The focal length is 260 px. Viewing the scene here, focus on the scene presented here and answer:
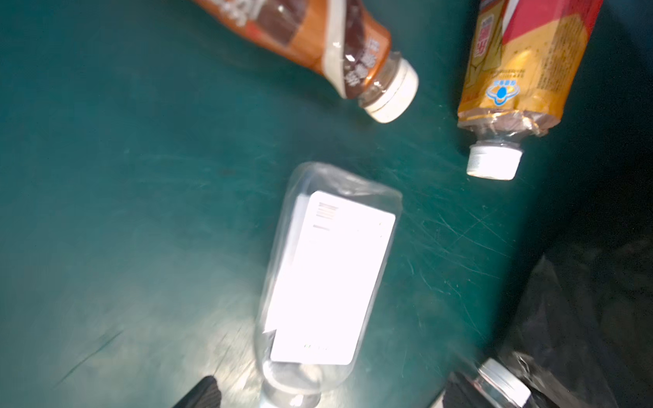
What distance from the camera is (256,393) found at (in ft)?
0.616

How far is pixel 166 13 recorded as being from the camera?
0.146 metres

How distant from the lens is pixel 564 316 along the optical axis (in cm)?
17.1

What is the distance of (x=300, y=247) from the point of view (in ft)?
0.458

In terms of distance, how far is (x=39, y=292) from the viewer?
0.143m

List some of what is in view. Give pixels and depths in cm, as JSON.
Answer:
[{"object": "white-label bottle", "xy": [325, 279], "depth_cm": 14.7}, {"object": "red-and-yellow bottle", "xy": [527, 52], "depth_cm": 15.4}, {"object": "brown-label bottle", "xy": [306, 31], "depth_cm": 12.2}]

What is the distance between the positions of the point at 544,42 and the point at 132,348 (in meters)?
0.297

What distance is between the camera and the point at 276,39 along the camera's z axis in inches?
4.77

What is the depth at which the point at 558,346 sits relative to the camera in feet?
0.568

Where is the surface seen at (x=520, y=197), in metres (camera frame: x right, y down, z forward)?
(0.179, -0.005, 0.239)

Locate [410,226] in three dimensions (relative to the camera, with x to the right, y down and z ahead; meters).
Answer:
(0.068, 0.019, 0.208)

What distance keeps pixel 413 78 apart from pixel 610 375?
19.7 centimetres

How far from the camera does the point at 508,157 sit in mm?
175

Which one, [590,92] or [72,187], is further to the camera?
[590,92]

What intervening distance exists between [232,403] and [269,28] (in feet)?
0.733

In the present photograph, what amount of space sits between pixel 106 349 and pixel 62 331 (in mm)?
24

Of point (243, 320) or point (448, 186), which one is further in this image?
point (448, 186)
